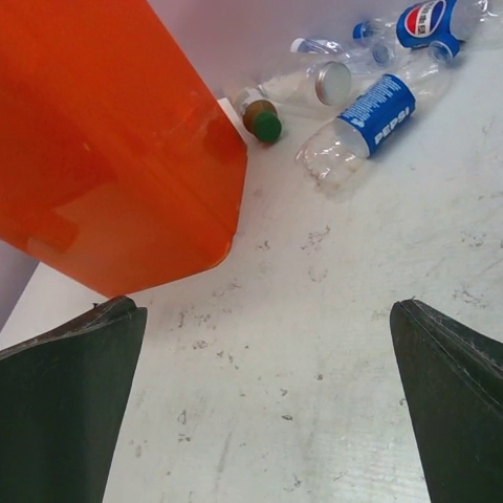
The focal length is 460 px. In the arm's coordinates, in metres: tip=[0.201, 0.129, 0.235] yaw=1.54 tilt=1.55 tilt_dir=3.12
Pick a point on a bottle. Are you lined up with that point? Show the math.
Bottle: pixel (334, 152)
Where the gripper would land if lowered vertically: (449, 465)
Error right in the picture ≈ -0.038 m
Error up in the picture ≈ 0.314 m
Picture right, in the arm's axes = (cos(yaw), sin(yaw)) = (cos(1.54), sin(1.54)) = (0.031, 1.000)
Picture up, in the arm's axes = (-sin(yaw), cos(yaw)) = (-1.000, 0.031)
Move = error right × picture right + error up × picture up = -0.038 × (0.031, 1.000) + 0.314 × (-1.000, 0.031) = (-0.315, -0.028) m
Target = tip + move = (0.201, 0.129) + (-0.315, -0.028) = (-0.114, 0.101) m
Length of the move = √((-0.315)² + (-0.028)²) = 0.316 m
Lined up (within 0.02 m)? 0.316 ≥ 0.02, so no
